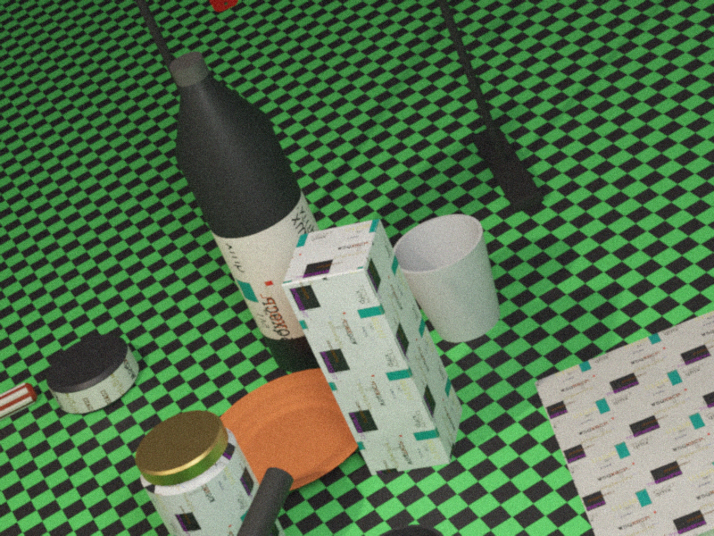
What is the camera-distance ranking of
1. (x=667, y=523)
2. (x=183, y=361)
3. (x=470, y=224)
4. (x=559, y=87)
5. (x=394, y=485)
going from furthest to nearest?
(x=559, y=87) → (x=183, y=361) → (x=470, y=224) → (x=394, y=485) → (x=667, y=523)

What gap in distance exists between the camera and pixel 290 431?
1.72m

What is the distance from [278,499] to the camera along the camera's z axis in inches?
56.22

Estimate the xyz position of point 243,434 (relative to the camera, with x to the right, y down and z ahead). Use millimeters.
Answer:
(-100, 147, 1734)

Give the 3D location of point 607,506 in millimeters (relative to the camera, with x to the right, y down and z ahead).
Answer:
(188, 179, 1477)

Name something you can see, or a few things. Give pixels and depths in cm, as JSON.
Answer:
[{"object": "box", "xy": [373, 347], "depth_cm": 154.9}, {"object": "cup", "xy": [455, 285], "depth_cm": 169.7}]

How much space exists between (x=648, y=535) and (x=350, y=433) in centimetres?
32.9

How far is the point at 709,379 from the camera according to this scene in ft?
5.10

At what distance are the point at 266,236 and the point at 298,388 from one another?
0.14 metres

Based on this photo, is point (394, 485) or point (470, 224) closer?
point (394, 485)

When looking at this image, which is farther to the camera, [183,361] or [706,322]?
[183,361]

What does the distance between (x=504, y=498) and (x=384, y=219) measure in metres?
0.48

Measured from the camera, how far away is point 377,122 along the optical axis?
2131 mm

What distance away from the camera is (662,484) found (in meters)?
1.47

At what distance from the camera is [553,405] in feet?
5.25

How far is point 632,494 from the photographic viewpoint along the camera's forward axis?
147.8 cm

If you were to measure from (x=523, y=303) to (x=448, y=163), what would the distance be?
29.0 cm

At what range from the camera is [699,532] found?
1.42 metres
